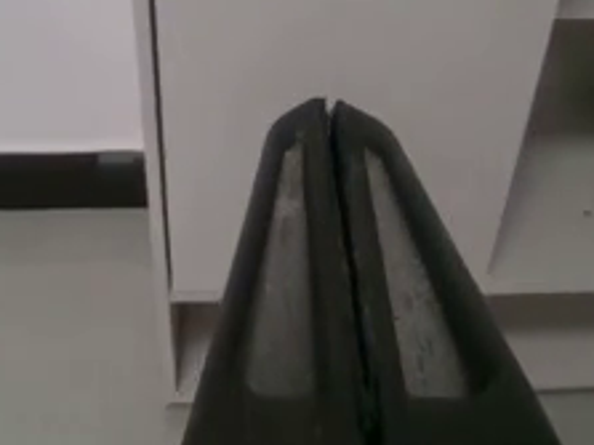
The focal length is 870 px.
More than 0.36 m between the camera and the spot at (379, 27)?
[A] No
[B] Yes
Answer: B
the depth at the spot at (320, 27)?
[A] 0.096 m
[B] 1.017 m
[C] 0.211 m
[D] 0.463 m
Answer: D
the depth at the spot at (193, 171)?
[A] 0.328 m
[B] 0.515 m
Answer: B
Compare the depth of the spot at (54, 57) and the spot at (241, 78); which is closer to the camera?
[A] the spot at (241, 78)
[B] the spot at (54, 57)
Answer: A
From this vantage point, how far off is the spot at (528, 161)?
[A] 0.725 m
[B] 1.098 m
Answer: A
